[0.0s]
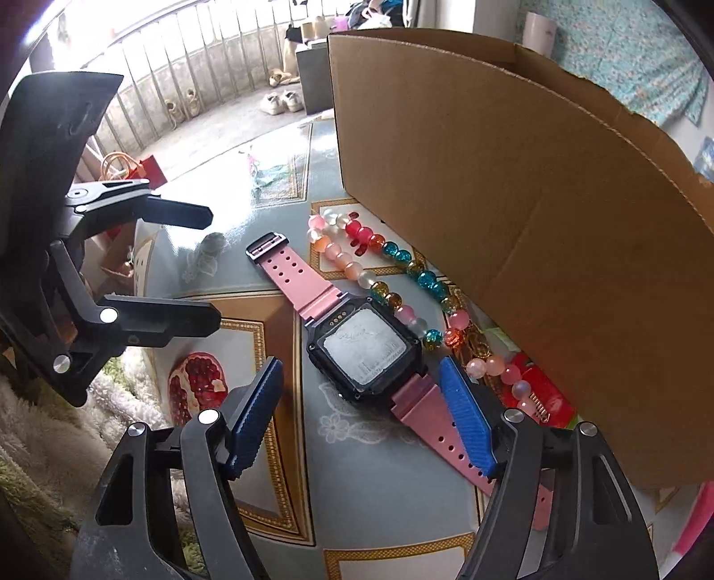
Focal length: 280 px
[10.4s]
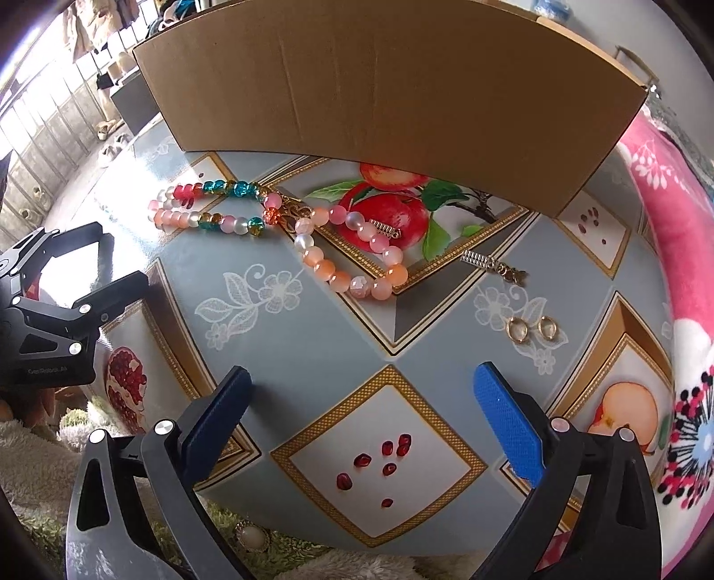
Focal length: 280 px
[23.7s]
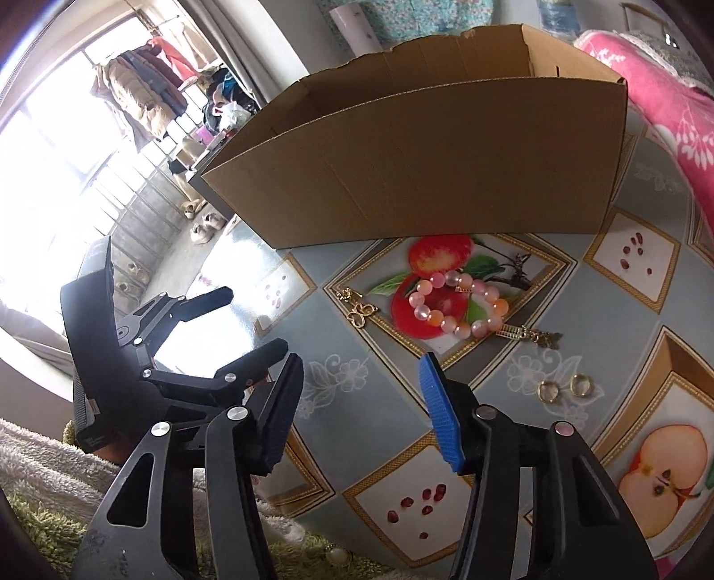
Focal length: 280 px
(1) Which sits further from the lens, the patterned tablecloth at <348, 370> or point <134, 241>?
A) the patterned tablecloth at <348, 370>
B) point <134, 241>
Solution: B) point <134, 241>
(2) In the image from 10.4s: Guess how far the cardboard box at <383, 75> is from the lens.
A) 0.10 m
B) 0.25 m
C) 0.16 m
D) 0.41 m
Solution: A) 0.10 m
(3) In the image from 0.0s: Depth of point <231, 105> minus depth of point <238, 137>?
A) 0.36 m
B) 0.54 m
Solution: A) 0.36 m
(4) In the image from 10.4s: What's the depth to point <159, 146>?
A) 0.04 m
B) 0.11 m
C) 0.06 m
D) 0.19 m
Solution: D) 0.19 m
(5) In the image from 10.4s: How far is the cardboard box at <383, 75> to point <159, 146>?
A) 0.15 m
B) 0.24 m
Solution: B) 0.24 m
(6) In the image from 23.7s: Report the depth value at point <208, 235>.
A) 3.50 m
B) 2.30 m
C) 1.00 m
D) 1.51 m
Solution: D) 1.51 m
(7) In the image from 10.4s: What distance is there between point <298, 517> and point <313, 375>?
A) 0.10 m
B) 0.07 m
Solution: B) 0.07 m
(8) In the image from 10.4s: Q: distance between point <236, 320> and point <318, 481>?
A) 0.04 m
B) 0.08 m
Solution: B) 0.08 m
